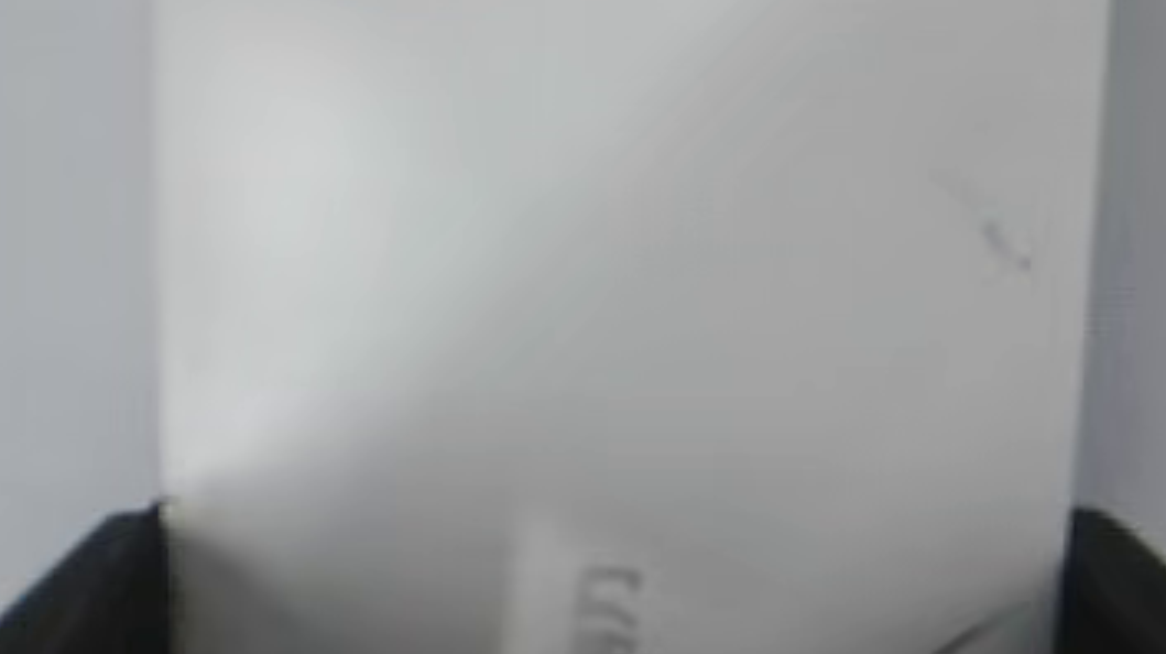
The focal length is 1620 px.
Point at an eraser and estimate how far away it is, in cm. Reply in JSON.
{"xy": [629, 203], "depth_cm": 10.3}
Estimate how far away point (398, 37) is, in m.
0.103
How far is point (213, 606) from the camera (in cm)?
10.9
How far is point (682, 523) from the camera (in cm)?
10.5
